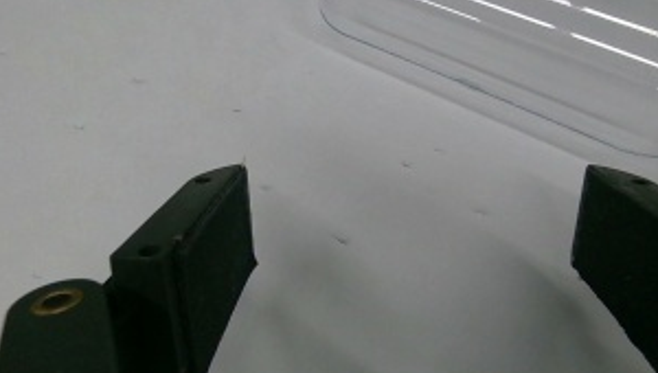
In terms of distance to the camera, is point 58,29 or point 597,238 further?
point 58,29

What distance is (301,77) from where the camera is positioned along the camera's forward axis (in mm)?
149

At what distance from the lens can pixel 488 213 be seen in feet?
0.384

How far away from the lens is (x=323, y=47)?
6.07 inches

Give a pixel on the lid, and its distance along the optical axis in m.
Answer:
(553, 36), 0.145 m

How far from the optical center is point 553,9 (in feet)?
0.495

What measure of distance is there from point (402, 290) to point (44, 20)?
0.524 ft

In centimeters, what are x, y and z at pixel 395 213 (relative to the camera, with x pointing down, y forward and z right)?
(0.7, 12.0, 1.7)

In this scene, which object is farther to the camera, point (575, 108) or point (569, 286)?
point (575, 108)

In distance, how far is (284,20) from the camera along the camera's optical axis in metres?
0.163

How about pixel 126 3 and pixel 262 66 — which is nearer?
pixel 262 66

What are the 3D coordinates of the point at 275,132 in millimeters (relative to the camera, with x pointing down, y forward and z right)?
(-15, 139, -15)

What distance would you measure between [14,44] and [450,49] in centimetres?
14.8

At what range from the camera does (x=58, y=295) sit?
0.066 meters

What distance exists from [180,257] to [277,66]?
97 mm

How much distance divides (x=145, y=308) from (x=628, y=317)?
7.5 cm

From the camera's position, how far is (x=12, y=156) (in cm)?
14.6

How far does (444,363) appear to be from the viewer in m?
0.100
